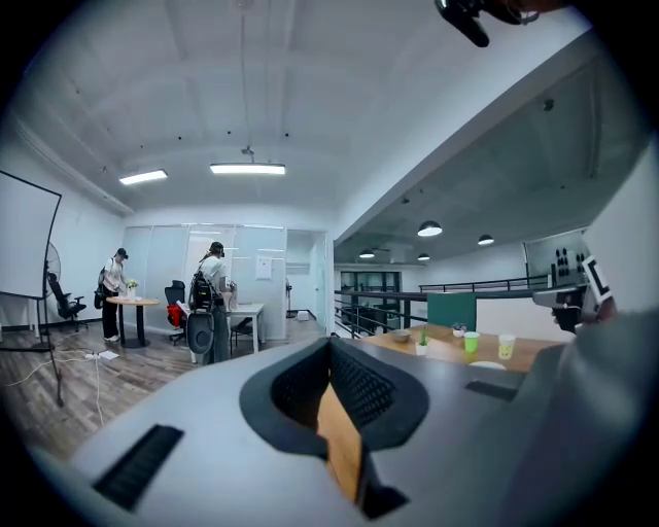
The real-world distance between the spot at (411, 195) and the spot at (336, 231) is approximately 211 cm.
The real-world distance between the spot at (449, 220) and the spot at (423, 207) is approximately 146 cm.
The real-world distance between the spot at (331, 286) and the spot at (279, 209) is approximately 211 cm.
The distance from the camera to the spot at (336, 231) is 356 cm.
